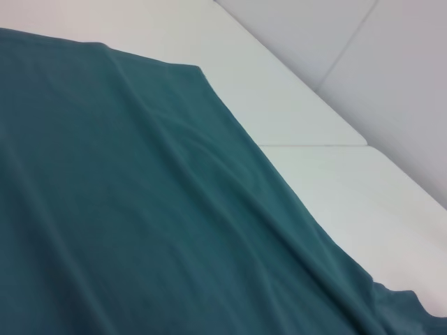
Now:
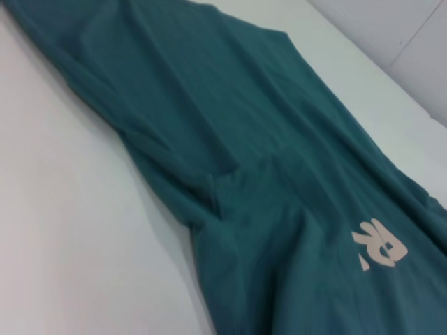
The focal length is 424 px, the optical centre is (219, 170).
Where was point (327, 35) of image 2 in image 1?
[251, 55]
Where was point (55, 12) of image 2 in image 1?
out of view
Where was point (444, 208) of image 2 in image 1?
[392, 284]
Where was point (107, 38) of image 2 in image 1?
out of view
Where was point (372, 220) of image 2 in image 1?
out of view
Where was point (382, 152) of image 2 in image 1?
[316, 221]
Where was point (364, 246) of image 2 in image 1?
out of view
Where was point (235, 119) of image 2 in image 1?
[114, 233]
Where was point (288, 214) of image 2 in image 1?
out of view
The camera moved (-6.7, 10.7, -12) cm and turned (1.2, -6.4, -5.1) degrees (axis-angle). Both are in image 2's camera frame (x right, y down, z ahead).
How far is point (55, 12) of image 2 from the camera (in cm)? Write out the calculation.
In image 1: out of view, so can't triangulate
Depth ≈ 44.2 cm
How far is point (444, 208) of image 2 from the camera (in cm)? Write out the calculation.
In image 1: (392, 284)
Lens distortion: small
Corrected for the turn = (392, 284) rotated by (-1.2, 6.4, 5.1) degrees = (439, 318)
Disparity in y = 318 − 208 = 110 px
Pixels from centre = 318 − 170 = 148 px
Depth = (focal length × move down − pixels from centre × move ahead) ÷ disparity = (424 × 10.7 − 148 × (-12)) ÷ 110 = (4536.8 − (-1776)) ÷ 110 = 6312.8 ÷ 110 = 57.4 cm
